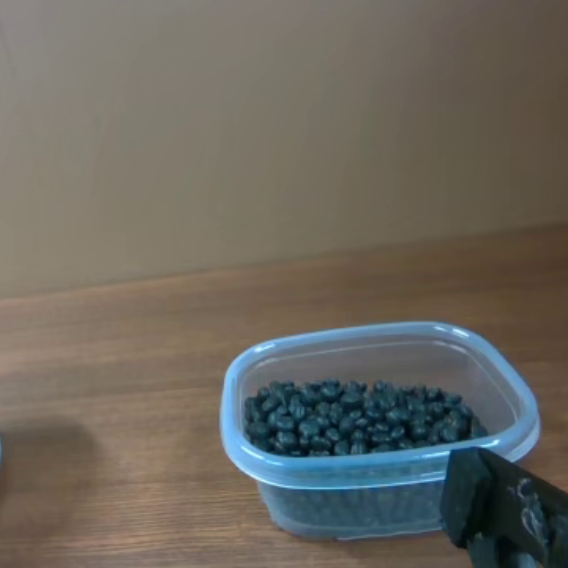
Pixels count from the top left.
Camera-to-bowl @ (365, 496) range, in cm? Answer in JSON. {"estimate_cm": 25.2}
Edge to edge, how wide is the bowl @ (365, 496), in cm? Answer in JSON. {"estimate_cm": 15.2}
